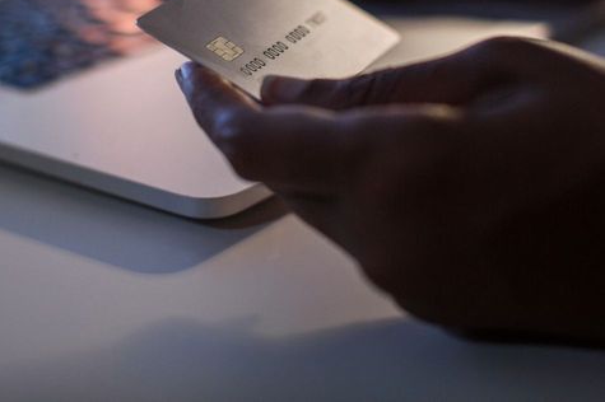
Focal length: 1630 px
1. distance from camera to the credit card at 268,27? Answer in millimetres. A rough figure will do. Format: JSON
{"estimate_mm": 519}
